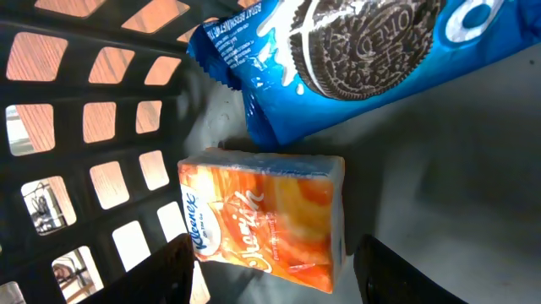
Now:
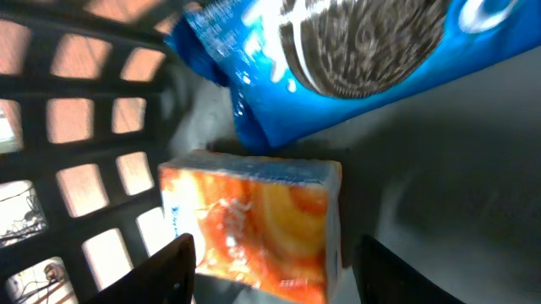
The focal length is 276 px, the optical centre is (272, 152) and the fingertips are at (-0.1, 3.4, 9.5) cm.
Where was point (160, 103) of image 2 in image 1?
[176, 105]
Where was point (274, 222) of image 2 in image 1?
[285, 211]
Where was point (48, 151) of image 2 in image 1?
[76, 150]
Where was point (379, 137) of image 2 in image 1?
[379, 134]
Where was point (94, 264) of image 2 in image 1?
[118, 253]
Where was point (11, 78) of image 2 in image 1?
[46, 84]
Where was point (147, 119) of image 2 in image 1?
[163, 120]
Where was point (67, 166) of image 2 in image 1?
[93, 164]
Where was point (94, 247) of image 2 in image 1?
[118, 238]
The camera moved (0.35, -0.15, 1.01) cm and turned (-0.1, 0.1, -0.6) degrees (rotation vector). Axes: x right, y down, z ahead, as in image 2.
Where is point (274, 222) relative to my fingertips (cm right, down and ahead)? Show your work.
Same point in image 1: (285, 211)
Lens distortion: small, but the shift is too small to rely on once the turn is undone
Estimated depth ≈ 9.3 cm
Right of the camera = (x − centre x) × depth ÷ focal length = (274 − 272) × 9.3 ÷ 276 = 0.1 cm
Down from the camera = (y − centre y) × depth ÷ focal length = (222 − 152) × 9.3 ÷ 276 = 2.4 cm
From the fingertips = (right, down, depth) − fingertips = (0.1, 2.4, 9.3) − (-0.1, 3.4, 9.5) = (0.2, -1.0, -0.2) cm
Is that point where the fingertips would close? maybe
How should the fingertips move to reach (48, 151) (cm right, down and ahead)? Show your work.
Same point in image 1: (76, 150)
Lens distortion: small
With the camera's turn undone = (76, 150) rotated by (0.1, -0.1, 0.6) degrees = (75, 147)
Parallax in x = 75 − 48 = 27 px
Pixels from centre = 75 − 272 = -197 px
Depth = (focal length × move right − pixels from centre × move ahead) ÷ parallax = (276 × 0.35 − (-197) × 1.01) ÷ 27 = (96.6 − (-198.97)) ÷ 27 = 295.57 ÷ 27 = 10.9 cm
Right of the camera ≈ -9.0 cm
Down from the camera ≈ 0.0 cm
From the fingertips = (right, down, depth) − fingertips = (-9.0, 0.0, 10.9) − (-0.1, 3.4, 9.5) = (-8.9, -3.4, 1.4) cm
Is that point where the fingertips would close? no
